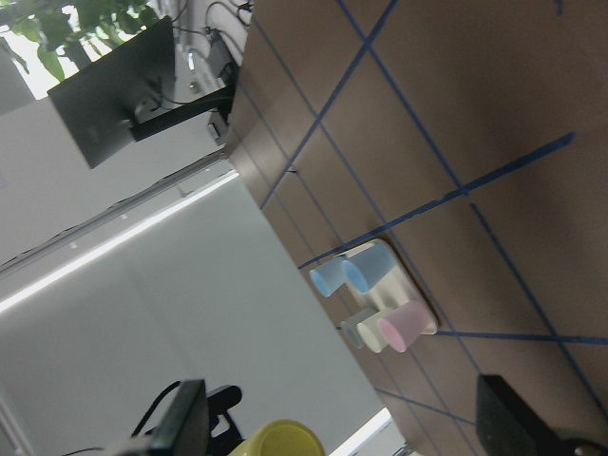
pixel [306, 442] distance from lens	0.3 meters.
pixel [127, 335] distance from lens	2.4 meters.
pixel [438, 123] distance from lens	0.6 meters.
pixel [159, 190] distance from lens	1.4 meters.
